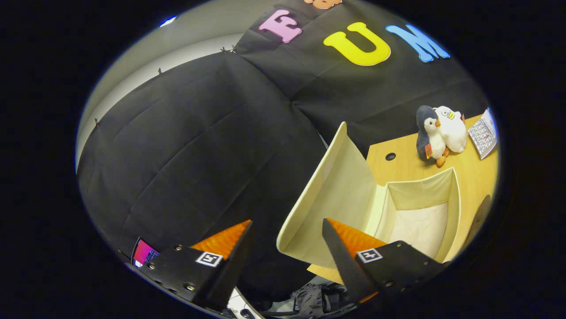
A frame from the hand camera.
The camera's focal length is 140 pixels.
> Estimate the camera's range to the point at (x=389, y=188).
30.6 cm
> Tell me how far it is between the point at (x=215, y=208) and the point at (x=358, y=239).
58.2 cm
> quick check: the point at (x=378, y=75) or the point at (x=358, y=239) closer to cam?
the point at (x=358, y=239)
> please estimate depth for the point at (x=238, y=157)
62.7 cm
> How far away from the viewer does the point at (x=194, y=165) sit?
51.0 cm
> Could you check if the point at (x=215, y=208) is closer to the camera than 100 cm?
yes
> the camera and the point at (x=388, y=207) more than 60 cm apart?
no
